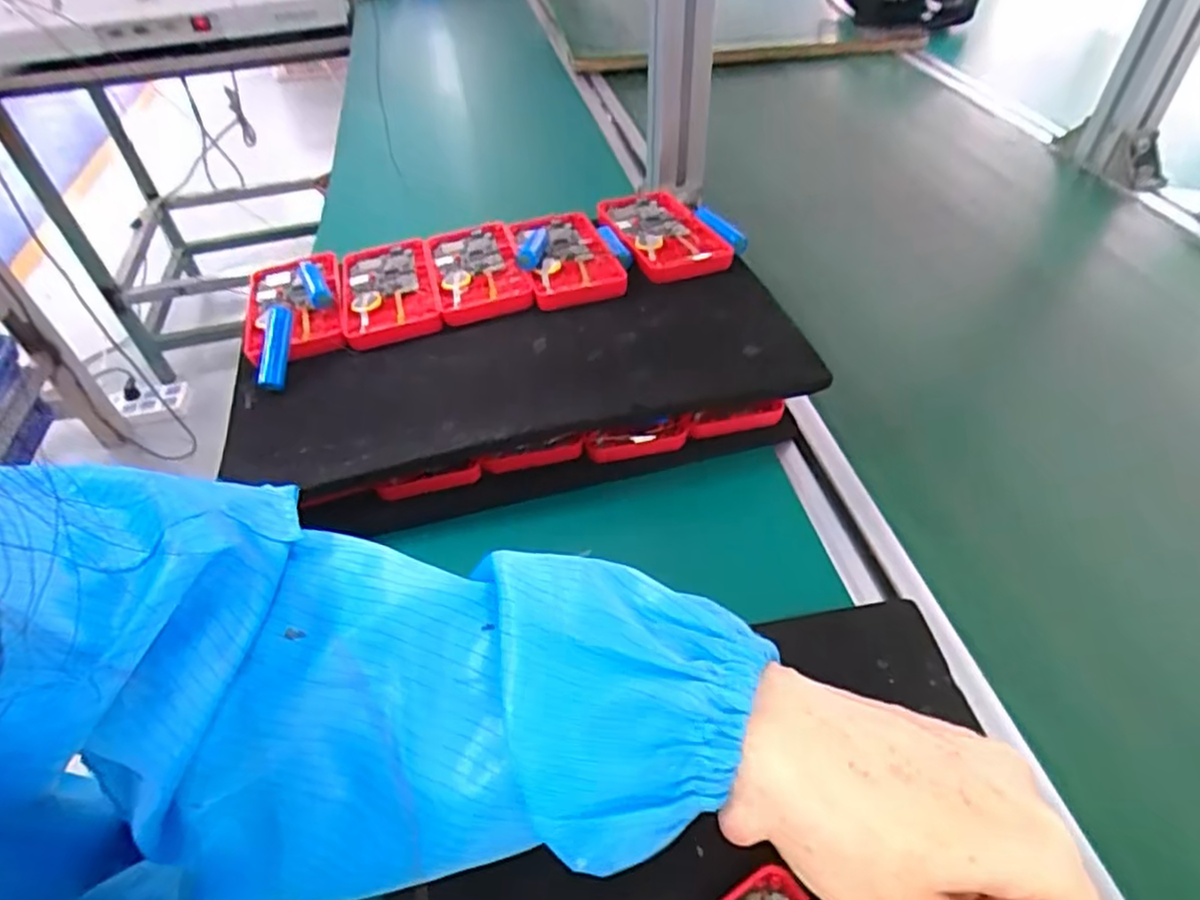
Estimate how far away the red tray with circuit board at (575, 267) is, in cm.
47.6
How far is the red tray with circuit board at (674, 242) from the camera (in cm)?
50.1
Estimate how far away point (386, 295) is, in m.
0.47
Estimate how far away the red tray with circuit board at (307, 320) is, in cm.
45.7
